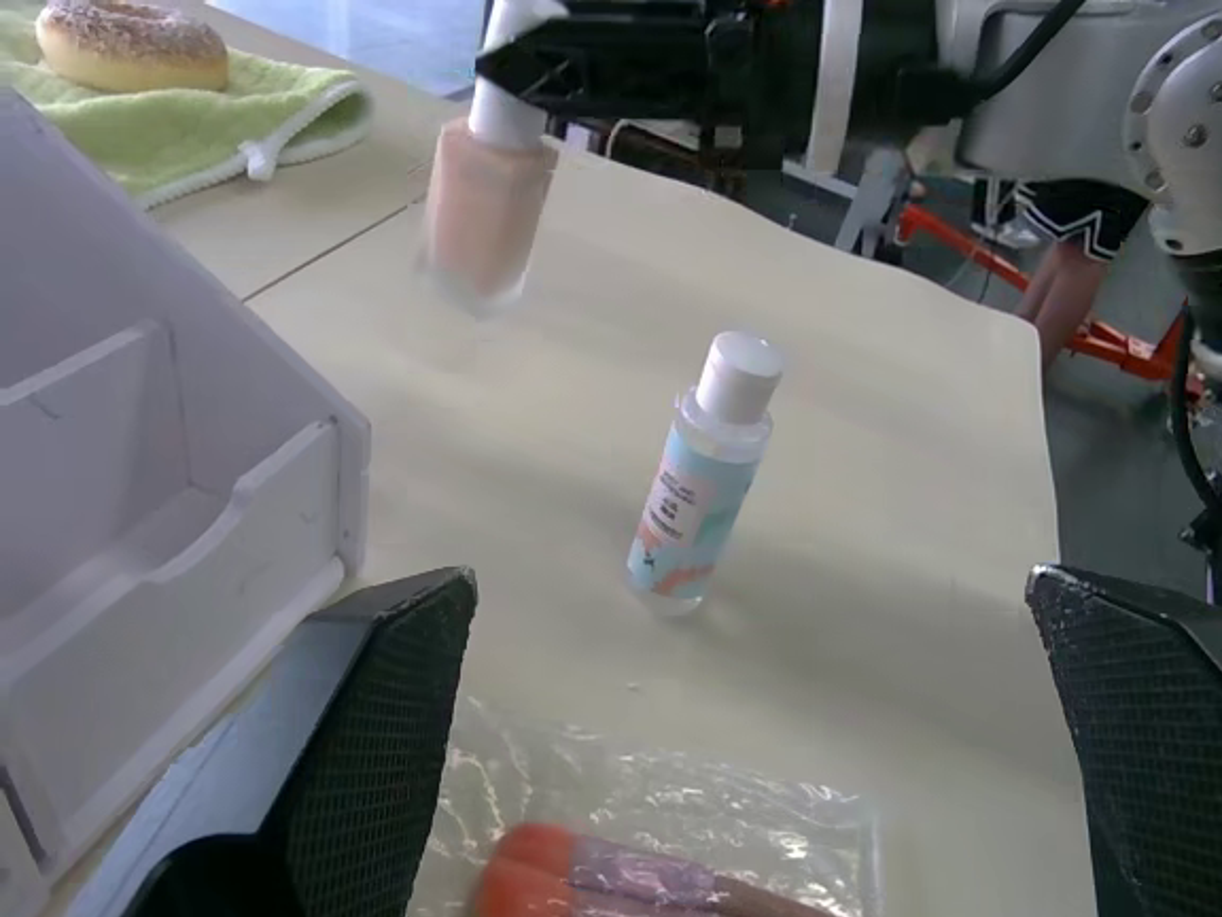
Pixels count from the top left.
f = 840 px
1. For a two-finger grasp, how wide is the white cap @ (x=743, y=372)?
Approximately 2.2cm.
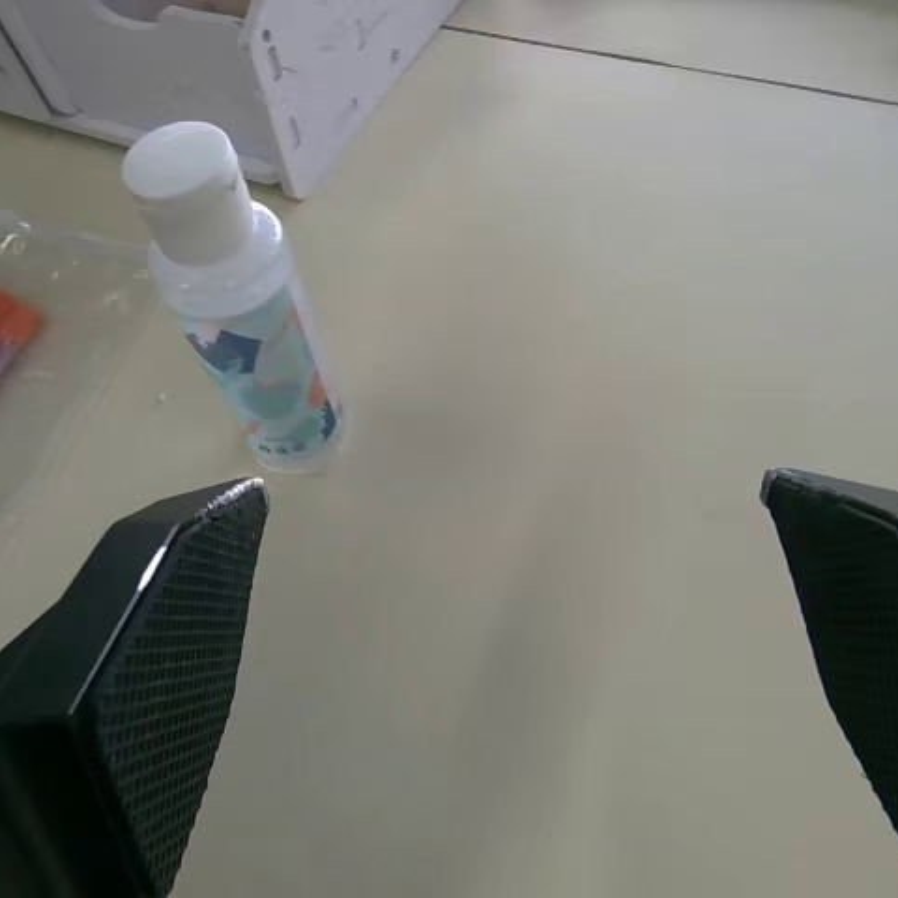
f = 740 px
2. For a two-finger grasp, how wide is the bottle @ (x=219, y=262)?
Approximately 2.8cm.
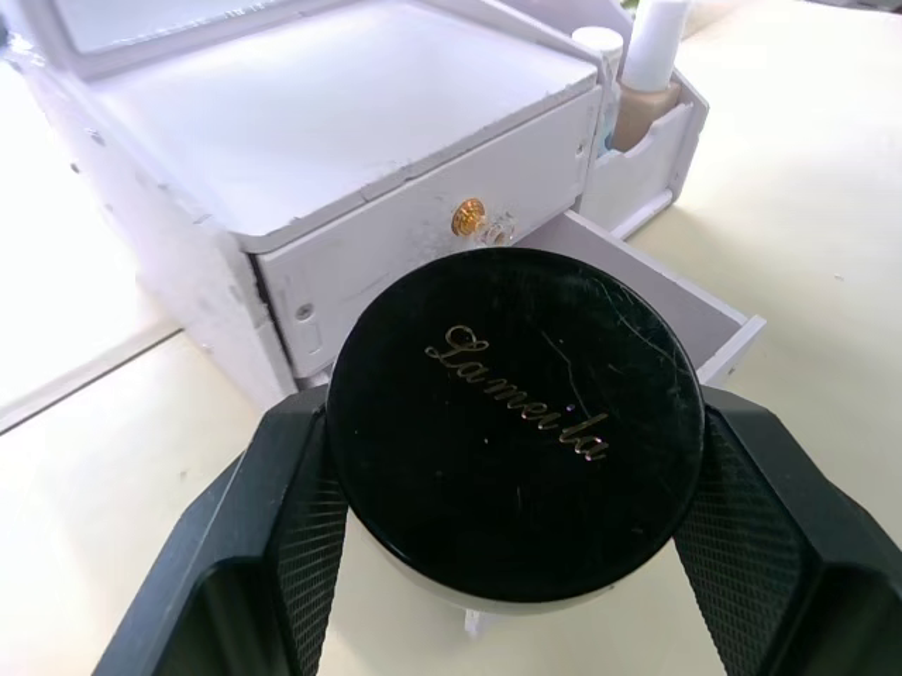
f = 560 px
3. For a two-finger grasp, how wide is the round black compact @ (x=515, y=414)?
Approximately 5.0cm.
